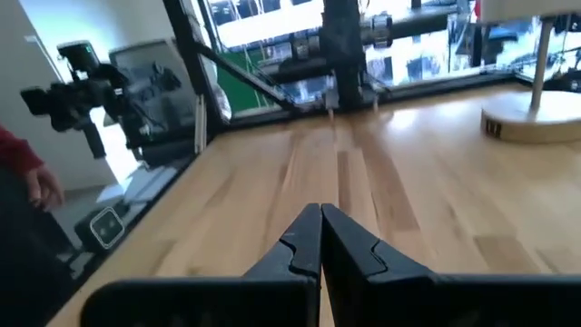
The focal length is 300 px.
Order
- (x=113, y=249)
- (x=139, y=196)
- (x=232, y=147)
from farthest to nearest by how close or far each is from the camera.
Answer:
(x=232, y=147), (x=139, y=196), (x=113, y=249)

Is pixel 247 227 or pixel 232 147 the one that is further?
pixel 232 147

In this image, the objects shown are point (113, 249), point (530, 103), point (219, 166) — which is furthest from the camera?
point (219, 166)

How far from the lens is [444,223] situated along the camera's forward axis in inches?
12.65

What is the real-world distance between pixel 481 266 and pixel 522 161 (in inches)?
8.30

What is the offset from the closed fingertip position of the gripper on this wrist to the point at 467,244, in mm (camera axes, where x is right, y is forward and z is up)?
(160, 180, -61)

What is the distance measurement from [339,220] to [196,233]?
35.9 cm

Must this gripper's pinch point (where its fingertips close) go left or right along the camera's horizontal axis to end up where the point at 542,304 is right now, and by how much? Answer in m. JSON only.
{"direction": "right", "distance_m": 0.019}

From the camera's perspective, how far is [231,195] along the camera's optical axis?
481mm

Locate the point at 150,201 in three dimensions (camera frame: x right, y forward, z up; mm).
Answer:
(-255, 515, -65)

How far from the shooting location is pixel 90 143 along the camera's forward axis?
70.7 centimetres

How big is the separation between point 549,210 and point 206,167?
1.776 ft

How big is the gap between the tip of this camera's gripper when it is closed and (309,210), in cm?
1.2

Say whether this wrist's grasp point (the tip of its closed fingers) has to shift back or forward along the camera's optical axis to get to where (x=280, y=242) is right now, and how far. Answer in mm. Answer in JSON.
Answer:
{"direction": "back", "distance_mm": 35}

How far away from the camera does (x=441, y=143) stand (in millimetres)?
482

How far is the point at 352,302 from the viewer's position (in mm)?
68

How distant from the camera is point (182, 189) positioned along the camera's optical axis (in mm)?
541

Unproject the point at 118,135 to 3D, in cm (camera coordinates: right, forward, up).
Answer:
(-47.8, 78.9, 7.7)

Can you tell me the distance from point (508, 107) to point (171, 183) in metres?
0.607

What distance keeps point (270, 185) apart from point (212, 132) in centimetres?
37.6

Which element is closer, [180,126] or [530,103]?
[530,103]

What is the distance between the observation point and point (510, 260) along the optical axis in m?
0.263

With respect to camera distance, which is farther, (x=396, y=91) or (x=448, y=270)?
(x=396, y=91)

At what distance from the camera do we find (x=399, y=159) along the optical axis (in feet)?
1.531

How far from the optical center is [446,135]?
504 millimetres

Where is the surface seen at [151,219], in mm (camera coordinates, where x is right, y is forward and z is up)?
(-231, 468, -88)

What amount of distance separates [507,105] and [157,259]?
0.575 meters
